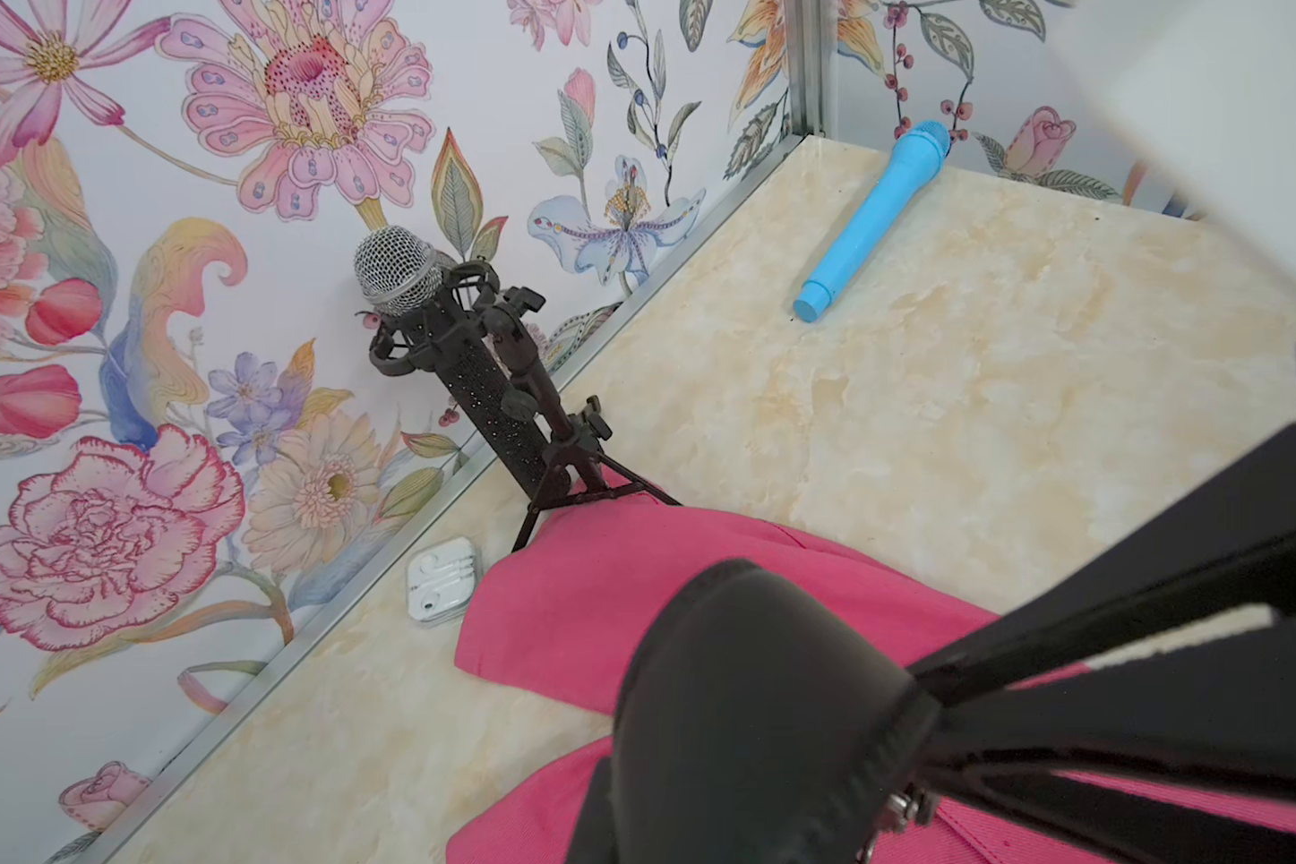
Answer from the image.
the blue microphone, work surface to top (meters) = 0.045
